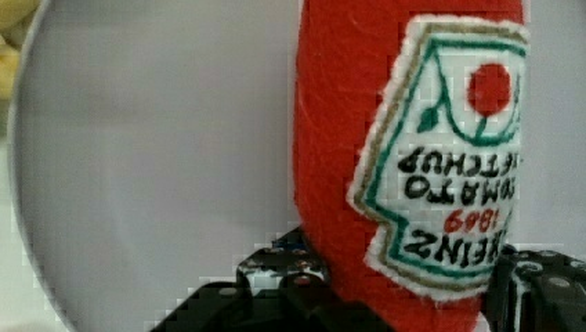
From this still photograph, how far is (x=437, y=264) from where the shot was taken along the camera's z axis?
128 mm

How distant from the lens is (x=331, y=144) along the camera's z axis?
12.3 cm

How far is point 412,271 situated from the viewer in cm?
12.9

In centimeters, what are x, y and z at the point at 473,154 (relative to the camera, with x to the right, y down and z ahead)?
(4.8, -0.2, 11.7)

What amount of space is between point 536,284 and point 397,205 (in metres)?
0.04

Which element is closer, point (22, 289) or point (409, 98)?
point (409, 98)

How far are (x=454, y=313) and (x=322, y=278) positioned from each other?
5.0 centimetres

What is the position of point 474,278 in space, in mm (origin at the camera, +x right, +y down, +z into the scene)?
(54, 36, 132)

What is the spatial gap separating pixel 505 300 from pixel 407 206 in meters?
0.04

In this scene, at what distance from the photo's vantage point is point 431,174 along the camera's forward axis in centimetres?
11.8

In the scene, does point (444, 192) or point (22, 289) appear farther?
point (22, 289)

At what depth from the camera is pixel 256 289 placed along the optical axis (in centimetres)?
11.5

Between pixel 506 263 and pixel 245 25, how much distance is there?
131 millimetres

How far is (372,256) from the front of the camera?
12.7 cm

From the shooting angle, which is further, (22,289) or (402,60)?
(22,289)

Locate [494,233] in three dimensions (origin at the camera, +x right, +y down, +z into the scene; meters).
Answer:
(0.059, 0.021, 0.129)

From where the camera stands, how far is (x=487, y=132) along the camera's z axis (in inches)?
4.56

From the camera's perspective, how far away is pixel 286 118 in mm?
185

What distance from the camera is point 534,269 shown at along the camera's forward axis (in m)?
0.12

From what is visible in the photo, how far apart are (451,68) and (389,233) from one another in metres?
0.05
